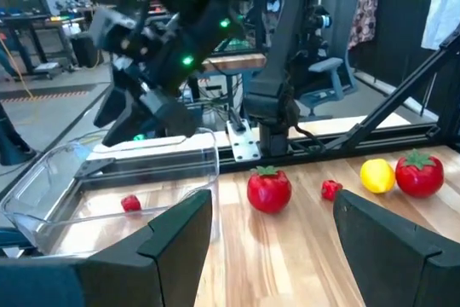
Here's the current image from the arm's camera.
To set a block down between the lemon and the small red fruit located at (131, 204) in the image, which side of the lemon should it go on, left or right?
Left

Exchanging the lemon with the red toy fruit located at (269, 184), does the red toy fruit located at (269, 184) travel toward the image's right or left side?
Right

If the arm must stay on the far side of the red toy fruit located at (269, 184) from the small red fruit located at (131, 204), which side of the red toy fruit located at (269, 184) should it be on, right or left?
Right

